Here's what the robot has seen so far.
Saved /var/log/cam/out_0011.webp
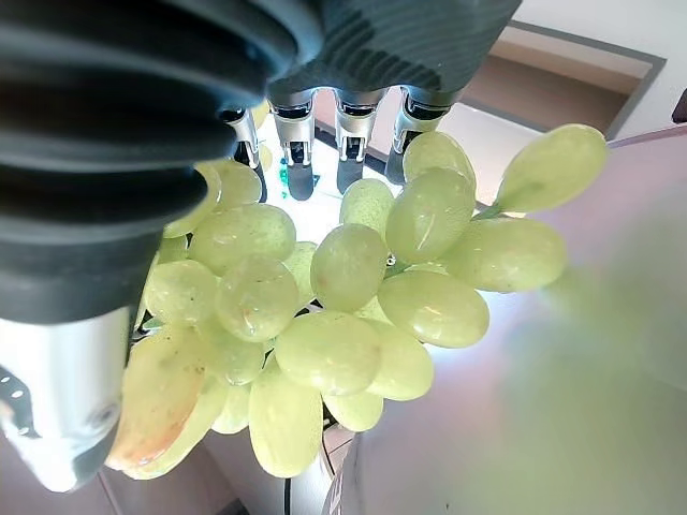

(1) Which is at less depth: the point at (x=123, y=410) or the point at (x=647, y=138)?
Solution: the point at (x=123, y=410)
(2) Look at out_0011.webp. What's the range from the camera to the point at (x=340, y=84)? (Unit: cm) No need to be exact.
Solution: 7cm
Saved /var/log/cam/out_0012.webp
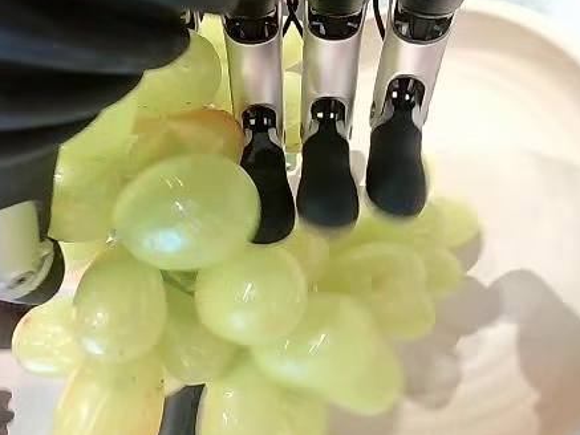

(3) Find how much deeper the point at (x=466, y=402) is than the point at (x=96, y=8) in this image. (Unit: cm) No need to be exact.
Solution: 14cm
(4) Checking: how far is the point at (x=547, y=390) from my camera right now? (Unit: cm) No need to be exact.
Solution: 17cm
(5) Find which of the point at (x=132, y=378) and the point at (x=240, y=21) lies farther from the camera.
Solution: the point at (x=240, y=21)
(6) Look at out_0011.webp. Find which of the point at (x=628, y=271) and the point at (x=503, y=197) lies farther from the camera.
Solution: the point at (x=503, y=197)
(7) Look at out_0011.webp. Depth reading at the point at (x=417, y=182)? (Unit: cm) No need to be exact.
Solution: 9cm
